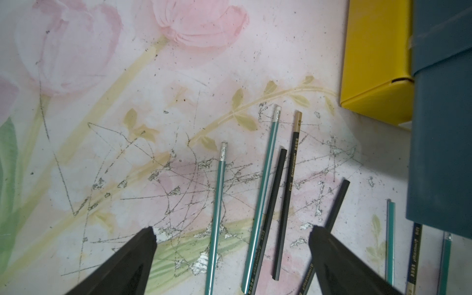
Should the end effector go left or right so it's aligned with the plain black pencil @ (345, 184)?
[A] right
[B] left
A
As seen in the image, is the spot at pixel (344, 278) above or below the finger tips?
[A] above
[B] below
B
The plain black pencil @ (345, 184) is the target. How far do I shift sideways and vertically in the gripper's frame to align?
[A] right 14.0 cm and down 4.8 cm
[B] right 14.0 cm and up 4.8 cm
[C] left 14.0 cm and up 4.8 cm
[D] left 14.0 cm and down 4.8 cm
A
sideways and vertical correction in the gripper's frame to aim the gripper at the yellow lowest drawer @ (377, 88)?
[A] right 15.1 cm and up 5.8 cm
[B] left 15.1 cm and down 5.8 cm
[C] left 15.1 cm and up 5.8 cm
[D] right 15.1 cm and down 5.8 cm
A
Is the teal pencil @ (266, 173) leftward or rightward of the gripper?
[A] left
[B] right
B
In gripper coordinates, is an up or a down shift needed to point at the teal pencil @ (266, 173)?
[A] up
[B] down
B
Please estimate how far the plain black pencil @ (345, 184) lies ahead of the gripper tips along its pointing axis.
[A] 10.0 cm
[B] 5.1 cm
A
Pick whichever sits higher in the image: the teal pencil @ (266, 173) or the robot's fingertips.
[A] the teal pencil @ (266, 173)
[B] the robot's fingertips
A
